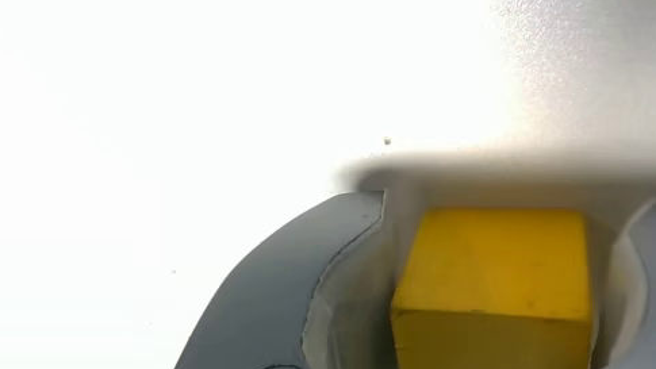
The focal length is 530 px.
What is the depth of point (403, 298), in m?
0.11
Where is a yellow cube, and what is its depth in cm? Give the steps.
Position in the image: (493, 322)
Edges: (391, 308), (589, 302)
Apparent size = sqrt((589 - 391)**2 + (308 - 302)**2) = 198 px
Real size ~ 4.0 cm
Depth = focal length * real size / apparent size = 530 * 4.0 / 198 = 10.7 cm
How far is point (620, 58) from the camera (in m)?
0.11
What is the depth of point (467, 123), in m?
0.12
